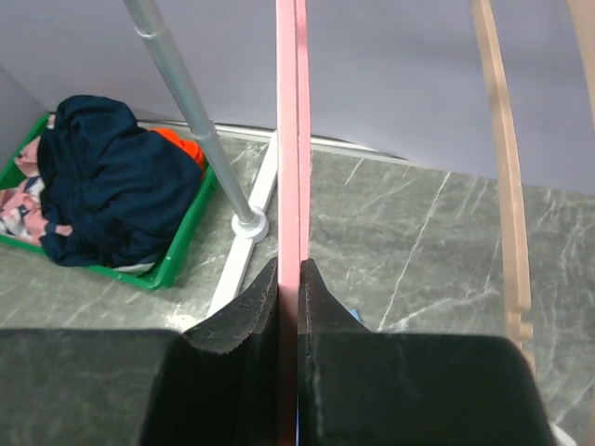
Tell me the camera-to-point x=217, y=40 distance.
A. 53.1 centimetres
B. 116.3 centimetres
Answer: A. 53.1 centimetres
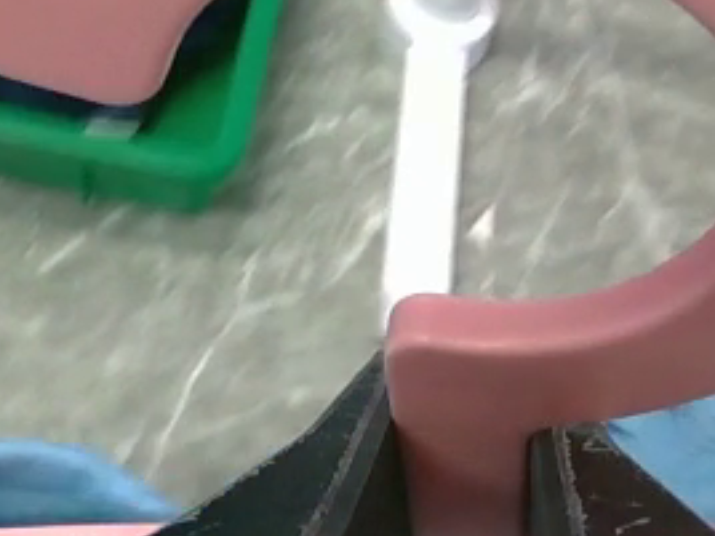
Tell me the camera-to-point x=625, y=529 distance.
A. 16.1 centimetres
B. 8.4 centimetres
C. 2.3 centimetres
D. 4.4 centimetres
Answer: B. 8.4 centimetres
